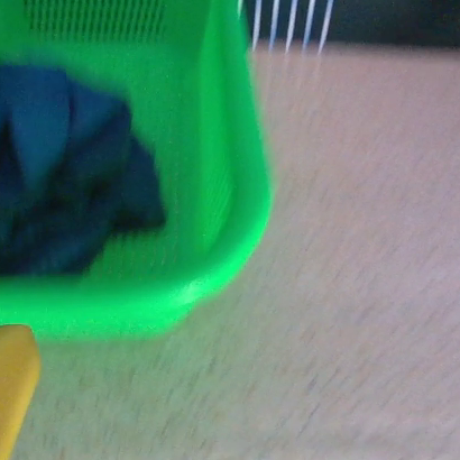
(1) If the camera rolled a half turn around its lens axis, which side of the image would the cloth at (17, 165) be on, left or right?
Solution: right
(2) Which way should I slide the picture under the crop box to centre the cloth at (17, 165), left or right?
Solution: right
